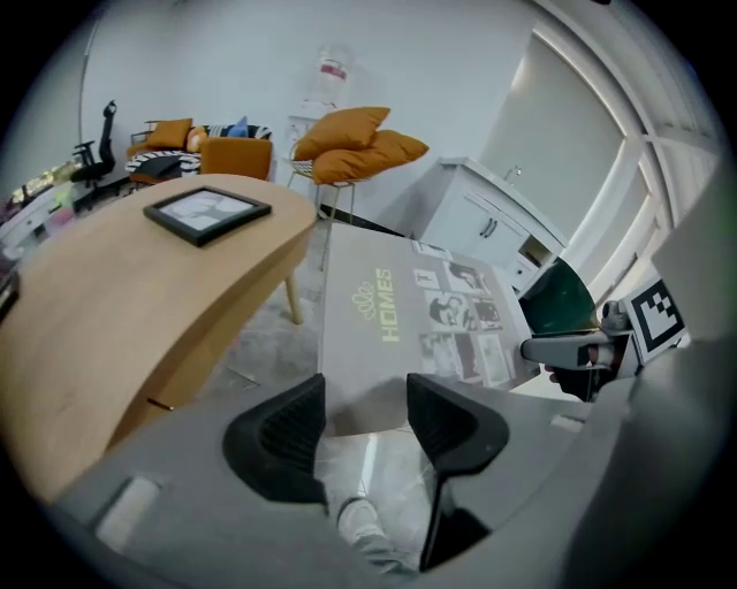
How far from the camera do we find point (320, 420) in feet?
0.27

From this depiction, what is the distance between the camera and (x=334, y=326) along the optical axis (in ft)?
0.35

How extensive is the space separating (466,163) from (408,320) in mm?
919

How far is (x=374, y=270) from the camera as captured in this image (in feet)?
0.41

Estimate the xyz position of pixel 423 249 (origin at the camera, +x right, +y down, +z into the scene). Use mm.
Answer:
(48, -38, 146)

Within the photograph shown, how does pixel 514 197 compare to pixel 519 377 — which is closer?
pixel 519 377

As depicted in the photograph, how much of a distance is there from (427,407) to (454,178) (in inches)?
38.37

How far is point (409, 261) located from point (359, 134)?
2.534ft

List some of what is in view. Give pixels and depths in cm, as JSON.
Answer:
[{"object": "book", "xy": [403, 316], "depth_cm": 11.8}]

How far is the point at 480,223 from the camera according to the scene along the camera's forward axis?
0.82m

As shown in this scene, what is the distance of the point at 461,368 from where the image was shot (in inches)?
4.55

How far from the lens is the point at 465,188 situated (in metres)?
0.73

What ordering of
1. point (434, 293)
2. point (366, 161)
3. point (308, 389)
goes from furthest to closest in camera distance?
point (366, 161), point (434, 293), point (308, 389)

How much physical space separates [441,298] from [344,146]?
800mm

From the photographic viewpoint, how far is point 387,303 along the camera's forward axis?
119mm

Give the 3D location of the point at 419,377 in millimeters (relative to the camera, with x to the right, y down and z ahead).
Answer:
(28, 45, 85)

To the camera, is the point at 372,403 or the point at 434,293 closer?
the point at 372,403

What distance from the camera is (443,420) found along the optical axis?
6.5 centimetres
